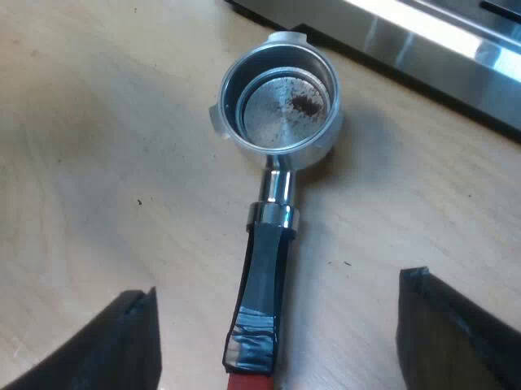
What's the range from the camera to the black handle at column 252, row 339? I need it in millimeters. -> around 231 mm
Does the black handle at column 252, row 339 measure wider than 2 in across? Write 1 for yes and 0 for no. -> 0
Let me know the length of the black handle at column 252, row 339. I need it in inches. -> around 2.7 in
